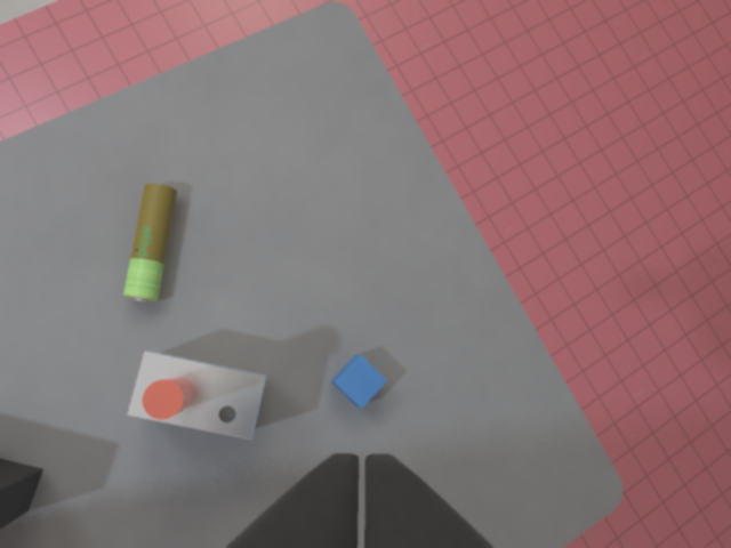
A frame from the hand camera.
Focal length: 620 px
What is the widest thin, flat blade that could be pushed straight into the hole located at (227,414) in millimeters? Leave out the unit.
8

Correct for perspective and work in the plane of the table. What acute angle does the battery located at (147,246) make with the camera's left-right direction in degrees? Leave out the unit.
83

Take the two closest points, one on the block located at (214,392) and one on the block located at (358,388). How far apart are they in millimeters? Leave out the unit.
38

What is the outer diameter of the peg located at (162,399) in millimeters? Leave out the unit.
16

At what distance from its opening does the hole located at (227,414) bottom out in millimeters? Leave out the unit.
15

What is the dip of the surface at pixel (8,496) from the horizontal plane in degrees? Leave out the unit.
90

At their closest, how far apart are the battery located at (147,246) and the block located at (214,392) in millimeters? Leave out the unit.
29

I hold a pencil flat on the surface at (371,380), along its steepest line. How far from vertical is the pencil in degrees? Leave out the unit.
90

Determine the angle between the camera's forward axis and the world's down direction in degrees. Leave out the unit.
13

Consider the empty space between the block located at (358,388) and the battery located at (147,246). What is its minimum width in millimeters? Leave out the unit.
109

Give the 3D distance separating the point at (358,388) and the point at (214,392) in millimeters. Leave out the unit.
83

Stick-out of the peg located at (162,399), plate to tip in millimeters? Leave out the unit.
54

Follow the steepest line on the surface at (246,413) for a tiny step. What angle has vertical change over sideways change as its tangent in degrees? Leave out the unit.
0

